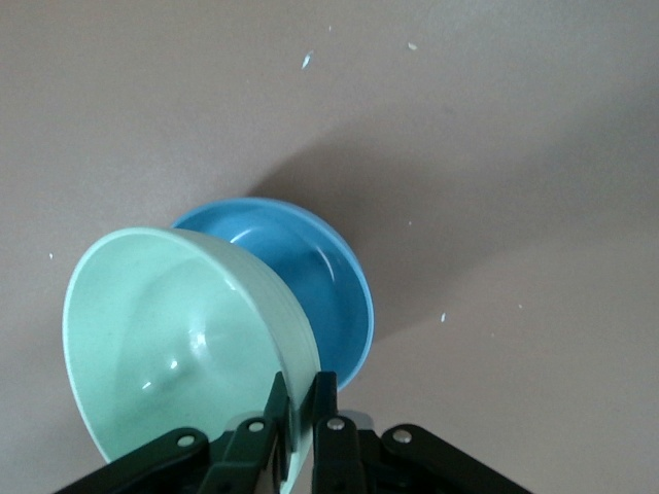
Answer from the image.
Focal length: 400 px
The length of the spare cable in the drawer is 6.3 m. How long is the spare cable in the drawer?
6.3 m
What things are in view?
A pale green cup or bowl, a blue bowl, black gripper fingers and small pale flecks on a plain surface.
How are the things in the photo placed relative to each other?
The pale green cup or bowl is held in the gripper, over part of the blue bowl.
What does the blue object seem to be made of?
Smooth, shiny plastic.
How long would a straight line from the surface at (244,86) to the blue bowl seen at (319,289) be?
I'd say 5.1 inches.
